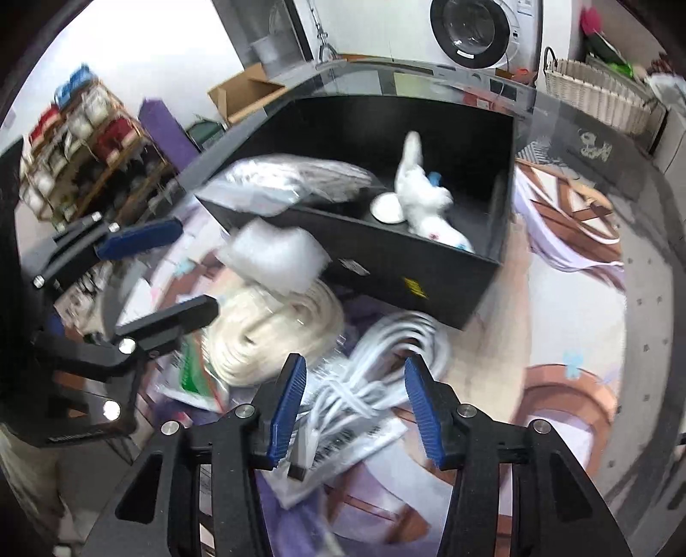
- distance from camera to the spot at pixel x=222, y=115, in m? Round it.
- approx. 0.98 meters
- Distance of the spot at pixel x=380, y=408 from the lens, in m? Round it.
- approx. 0.13 meters
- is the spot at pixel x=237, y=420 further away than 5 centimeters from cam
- yes
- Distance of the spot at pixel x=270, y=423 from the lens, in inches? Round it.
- approx. 3 inches
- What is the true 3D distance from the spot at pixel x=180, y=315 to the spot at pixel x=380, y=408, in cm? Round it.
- approx. 11 centimeters
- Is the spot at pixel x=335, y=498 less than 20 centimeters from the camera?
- yes
